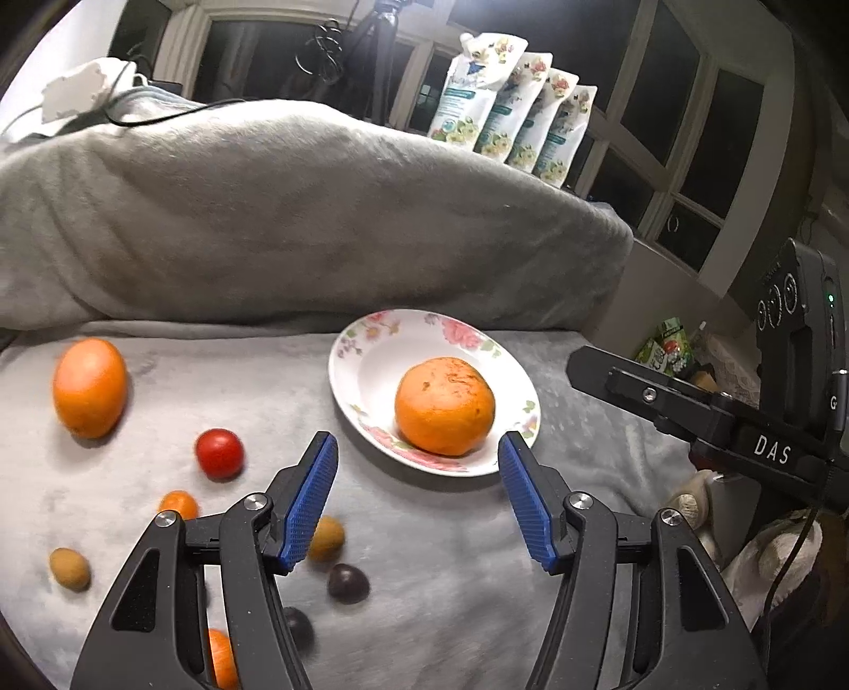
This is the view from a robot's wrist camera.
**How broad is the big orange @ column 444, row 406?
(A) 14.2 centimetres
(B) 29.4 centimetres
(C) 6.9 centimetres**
C

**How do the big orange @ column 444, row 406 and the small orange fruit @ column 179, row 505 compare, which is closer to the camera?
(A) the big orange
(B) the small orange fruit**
B

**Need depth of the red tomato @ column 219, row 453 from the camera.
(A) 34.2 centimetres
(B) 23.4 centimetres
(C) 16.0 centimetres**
C

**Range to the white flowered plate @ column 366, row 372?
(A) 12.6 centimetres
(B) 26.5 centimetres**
B

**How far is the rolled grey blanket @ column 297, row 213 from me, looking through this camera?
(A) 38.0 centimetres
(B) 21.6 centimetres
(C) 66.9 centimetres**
B

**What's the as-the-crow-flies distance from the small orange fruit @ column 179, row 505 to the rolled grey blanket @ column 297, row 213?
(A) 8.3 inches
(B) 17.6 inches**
A

